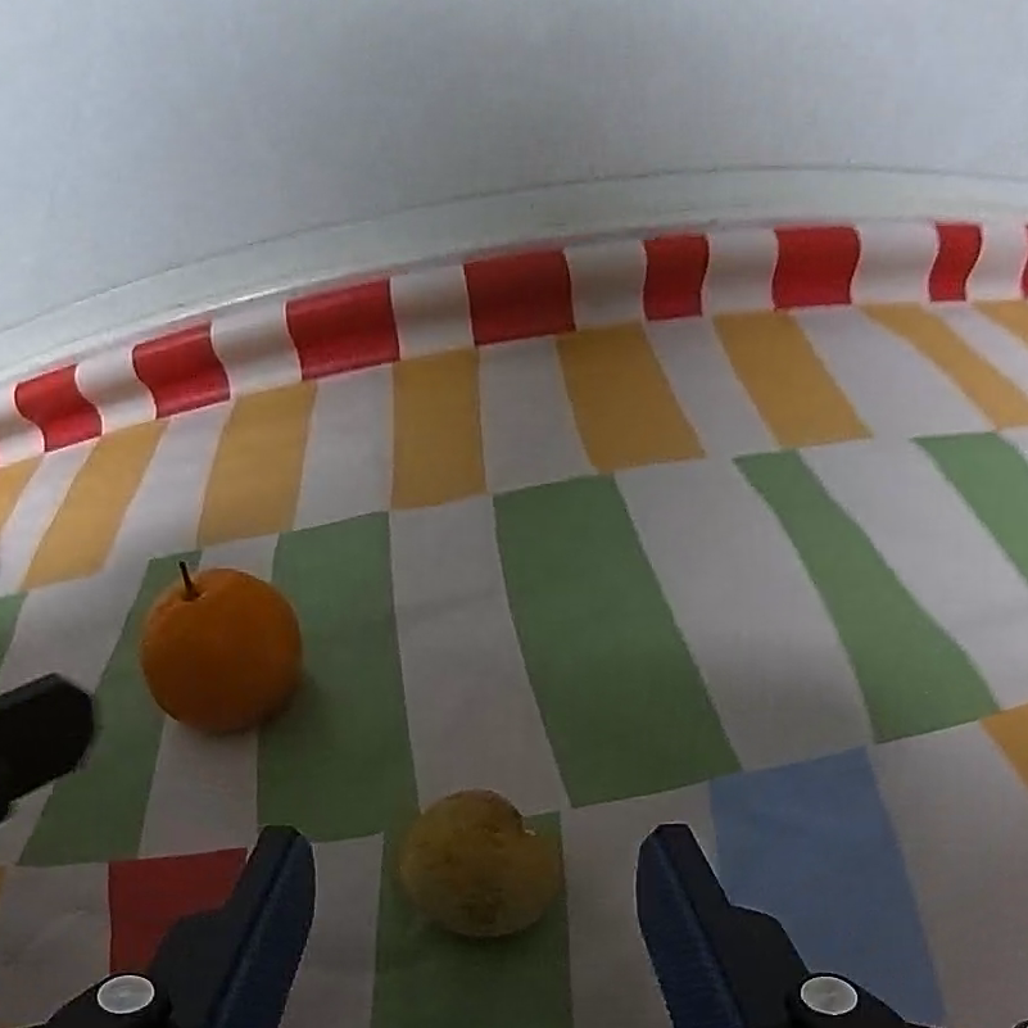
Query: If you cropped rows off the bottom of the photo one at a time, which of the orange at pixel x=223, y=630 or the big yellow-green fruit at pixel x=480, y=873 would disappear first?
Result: The big yellow-green fruit.
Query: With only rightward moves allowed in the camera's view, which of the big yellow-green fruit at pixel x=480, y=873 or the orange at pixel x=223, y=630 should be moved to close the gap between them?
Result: The orange.
